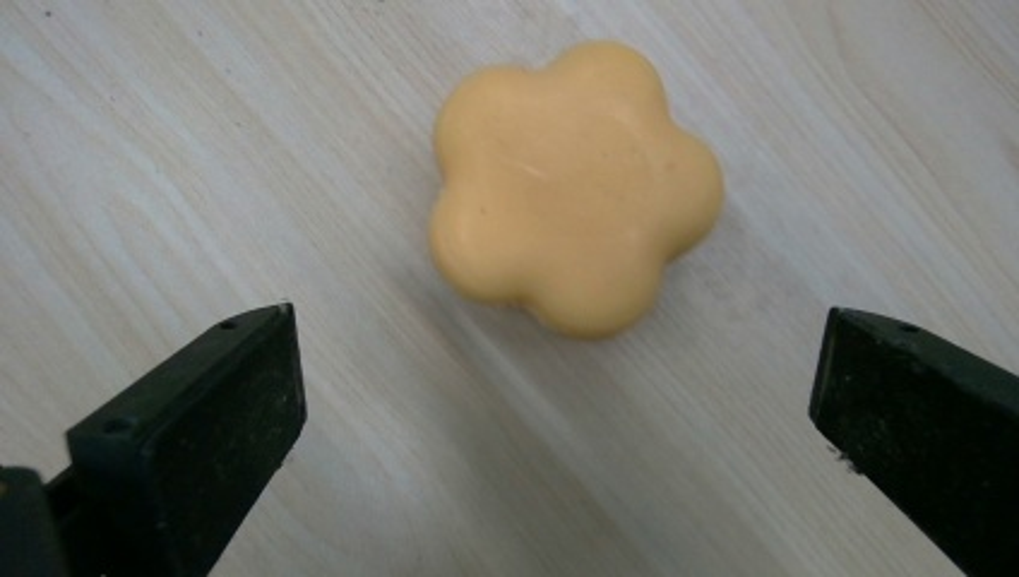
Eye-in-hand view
gripper aperture needed for the soap near column 575, row 186?

0.058 meters

what is distance of the soap near column 575, row 186 to the camera

0.108 meters

